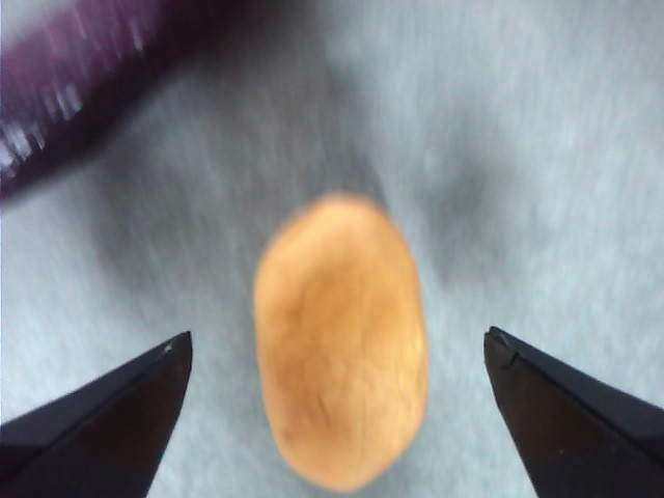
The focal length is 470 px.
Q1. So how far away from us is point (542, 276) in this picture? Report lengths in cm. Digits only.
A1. 19.1

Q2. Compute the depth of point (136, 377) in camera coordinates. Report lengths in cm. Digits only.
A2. 10.2

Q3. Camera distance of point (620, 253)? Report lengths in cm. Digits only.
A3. 19.1

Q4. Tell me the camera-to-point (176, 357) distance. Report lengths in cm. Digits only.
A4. 11.8

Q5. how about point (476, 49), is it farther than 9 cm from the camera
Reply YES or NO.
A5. YES

